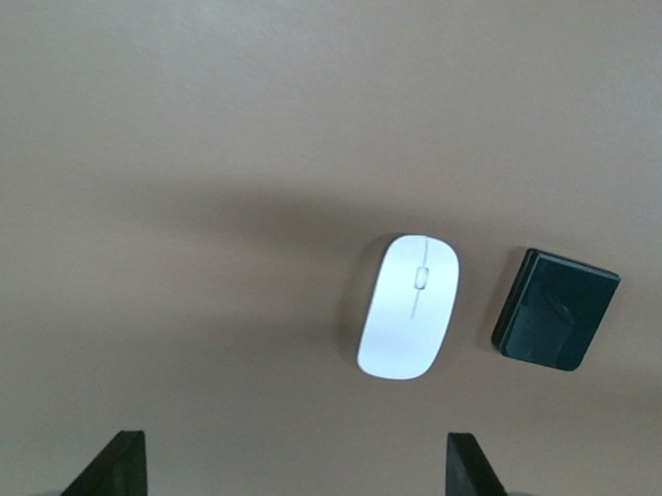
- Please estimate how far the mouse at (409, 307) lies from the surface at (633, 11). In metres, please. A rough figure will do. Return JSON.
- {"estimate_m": 0.25}
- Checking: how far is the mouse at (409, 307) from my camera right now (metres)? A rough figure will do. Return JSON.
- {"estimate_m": 0.37}
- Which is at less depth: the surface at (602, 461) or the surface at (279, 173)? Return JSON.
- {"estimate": "surface at (279, 173)"}
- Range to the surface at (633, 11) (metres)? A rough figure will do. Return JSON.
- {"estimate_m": 0.34}
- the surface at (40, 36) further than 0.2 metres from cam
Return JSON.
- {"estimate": true}
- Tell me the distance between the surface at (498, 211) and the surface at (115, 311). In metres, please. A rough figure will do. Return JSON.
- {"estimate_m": 0.29}
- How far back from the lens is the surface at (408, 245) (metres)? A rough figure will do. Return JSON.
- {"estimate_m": 0.36}
